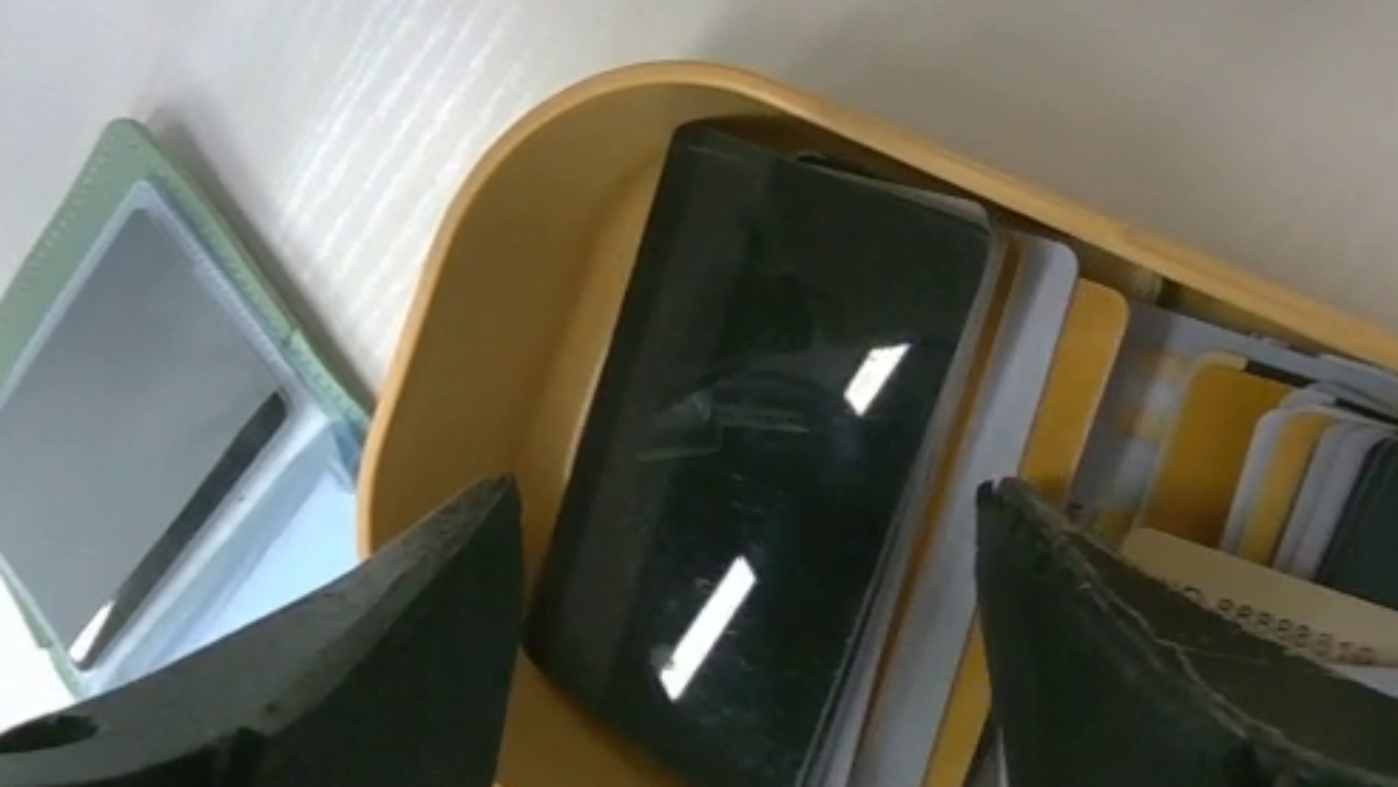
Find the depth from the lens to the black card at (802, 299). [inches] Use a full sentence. The black card at (802, 299) has a depth from the camera of 6 inches.
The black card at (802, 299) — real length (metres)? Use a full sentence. Measured end to end, the black card at (802, 299) is approximately 0.08 metres.
